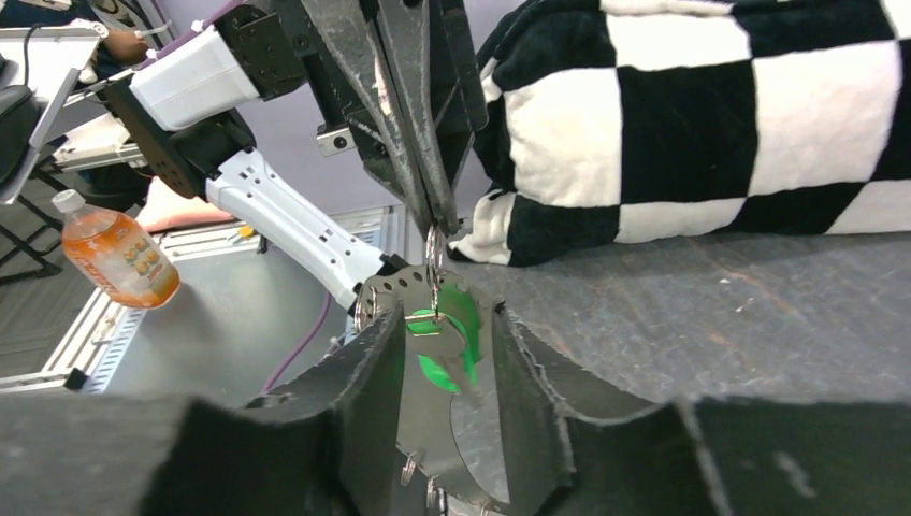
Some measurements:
With the black-and-white checkered cushion @ (752, 118) as reference, answer right or left: where is the orange bottle @ (118, 258) in the image?
left
Direction in the image for moving the orange bottle @ (118, 258) to the black-and-white checkered cushion @ (752, 118)? Answer up or down.
up
Is the orange bottle @ (118, 258) narrow enough for the fingers, given they open to 0.05 m?
Nope.
